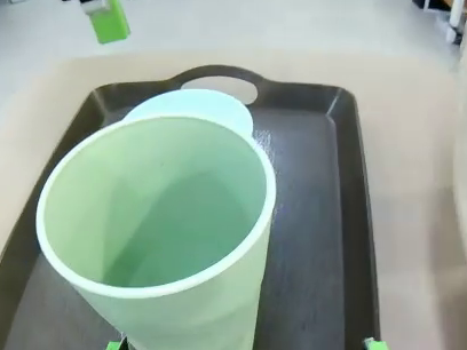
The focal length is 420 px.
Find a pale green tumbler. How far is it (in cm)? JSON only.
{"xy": [156, 209], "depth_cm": 20.4}
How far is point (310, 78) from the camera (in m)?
0.45
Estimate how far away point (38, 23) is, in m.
2.70
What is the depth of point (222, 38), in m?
2.21
